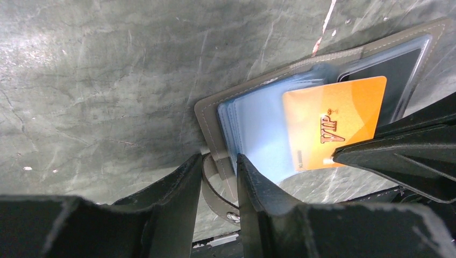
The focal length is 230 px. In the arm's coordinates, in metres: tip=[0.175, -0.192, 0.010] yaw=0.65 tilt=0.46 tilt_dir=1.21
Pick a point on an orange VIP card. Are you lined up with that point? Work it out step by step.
Orange VIP card: pixel (331, 110)
Spot straight below the gripper: (215, 153)
Gap right in the image ≈ 0.070 m
Gap up in the image ≈ 0.028 m
Image right, in the arm's axes = (cos(yaw), sin(yaw)) = (cos(0.65), sin(0.65)) = (0.796, 0.605)
Image up, in the arm's axes = (-sin(yaw), cos(yaw)) = (-0.605, 0.796)
Move = gap right × image right + gap up × image up = 0.070 × (0.796, 0.605) + 0.028 × (-0.605, 0.796) = (0.039, 0.065) m
New position = tip + move = (0.175, -0.192) + (0.039, 0.065) = (0.214, -0.127) m
Distance to move = √(0.039² + 0.065²) = 0.076 m
Lined up (within 0.02 m)? 0.076 ≥ 0.02, so no
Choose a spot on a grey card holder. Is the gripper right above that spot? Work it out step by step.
Grey card holder: pixel (403, 49)
Spot straight below the gripper: (215, 153)
Gap right in the image ≈ 0.128 m
Gap up in the image ≈ 0.057 m
Image right, in the arm's axes = (cos(yaw), sin(yaw)) = (cos(0.65), sin(0.65)) = (0.796, 0.605)
Image up, in the arm's axes = (-sin(yaw), cos(yaw)) = (-0.605, 0.796)
Move = gap right × image right + gap up × image up = 0.128 × (0.796, 0.605) + 0.057 × (-0.605, 0.796) = (0.067, 0.123) m
New position = tip + move = (0.175, -0.192) + (0.067, 0.123) = (0.242, -0.069) m
Distance to move = √(0.067² + 0.123²) = 0.140 m
Lined up (within 0.02 m)? 0.140 ≥ 0.02, so no
